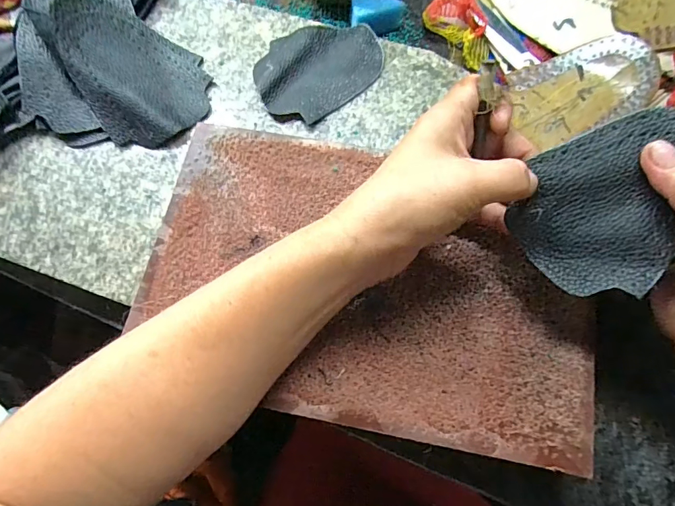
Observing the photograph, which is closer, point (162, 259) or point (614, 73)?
point (162, 259)

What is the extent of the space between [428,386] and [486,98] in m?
0.16

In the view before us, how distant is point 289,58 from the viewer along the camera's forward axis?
13.73 inches

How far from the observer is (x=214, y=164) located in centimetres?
30.2

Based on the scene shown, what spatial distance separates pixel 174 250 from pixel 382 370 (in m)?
0.15

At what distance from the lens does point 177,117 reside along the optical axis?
0.34 m

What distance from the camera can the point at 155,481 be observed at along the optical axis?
0.680 feet

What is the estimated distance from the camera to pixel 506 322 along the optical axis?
0.852ft

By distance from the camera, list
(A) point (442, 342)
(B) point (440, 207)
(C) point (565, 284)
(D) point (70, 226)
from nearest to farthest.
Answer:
(B) point (440, 207), (C) point (565, 284), (A) point (442, 342), (D) point (70, 226)

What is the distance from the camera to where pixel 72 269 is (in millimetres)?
305

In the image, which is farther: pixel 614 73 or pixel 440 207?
pixel 614 73

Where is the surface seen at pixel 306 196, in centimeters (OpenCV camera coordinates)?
(-2.1, -3.8, 29.2)

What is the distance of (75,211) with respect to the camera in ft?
1.05

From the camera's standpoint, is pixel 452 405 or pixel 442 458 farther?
pixel 442 458

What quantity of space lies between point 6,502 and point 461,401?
8.80 inches

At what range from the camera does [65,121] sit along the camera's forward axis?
0.34m

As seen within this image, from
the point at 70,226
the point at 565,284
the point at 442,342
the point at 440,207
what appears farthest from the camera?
the point at 70,226

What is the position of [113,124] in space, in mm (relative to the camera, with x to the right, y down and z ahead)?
(-172, -99, 332)

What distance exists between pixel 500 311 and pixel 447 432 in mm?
78

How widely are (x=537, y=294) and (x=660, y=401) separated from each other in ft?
0.35

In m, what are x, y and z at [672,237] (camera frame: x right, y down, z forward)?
(0.173, -0.008, 0.223)

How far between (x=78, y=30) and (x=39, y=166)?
108mm

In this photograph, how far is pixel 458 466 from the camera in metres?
0.27
